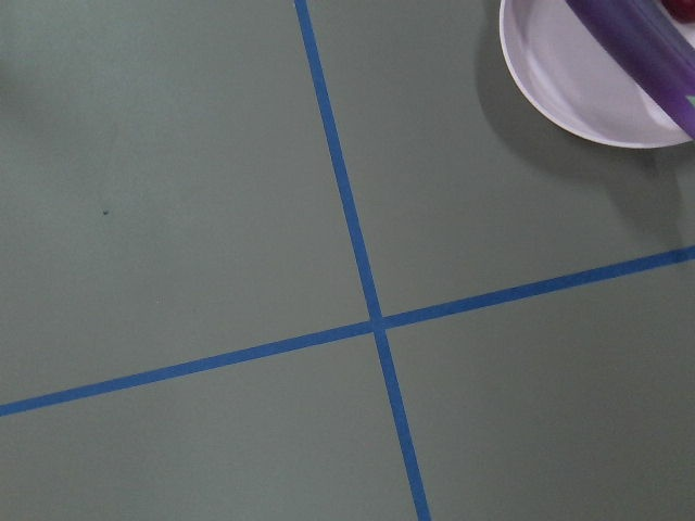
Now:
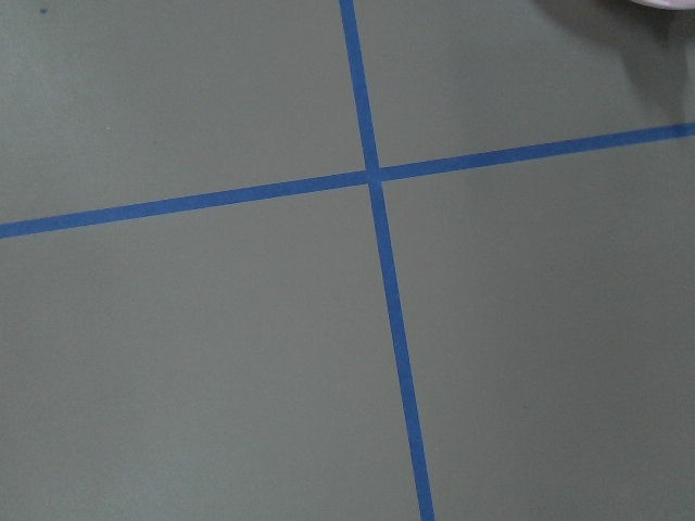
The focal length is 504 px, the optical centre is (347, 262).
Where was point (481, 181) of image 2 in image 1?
[480, 322]
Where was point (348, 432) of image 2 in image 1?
out of view
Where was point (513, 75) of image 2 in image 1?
[500, 220]
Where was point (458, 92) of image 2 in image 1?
[450, 241]
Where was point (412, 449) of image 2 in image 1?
out of view
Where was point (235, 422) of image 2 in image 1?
out of view
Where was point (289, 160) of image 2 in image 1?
[303, 315]
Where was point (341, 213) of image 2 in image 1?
[352, 360]
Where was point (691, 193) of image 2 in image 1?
out of view
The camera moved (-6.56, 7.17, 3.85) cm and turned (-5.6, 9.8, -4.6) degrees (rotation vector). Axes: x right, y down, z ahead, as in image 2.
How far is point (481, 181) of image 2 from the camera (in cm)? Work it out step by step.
Match in image 1: (480, 322)
Lens distortion: small
Corrected for the turn = (480, 322) rotated by (5.6, -9.8, 4.6) degrees = (387, 278)
Shift in y = 278 - 181 = 97 px
Pixels from centre = 278 - 262 = 16 px
Depth = (focal length * move down - pixels from centre * move ahead) / shift = (504 * 7.17 - 16 * 3.85) / 97 = (3613.68 - 61.6) / 97 = 3552.08 / 97 = 36.6 cm
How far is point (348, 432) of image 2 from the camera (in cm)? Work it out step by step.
Match in image 1: out of view, so can't triangulate
Depth by eye ≈ 36.5 cm
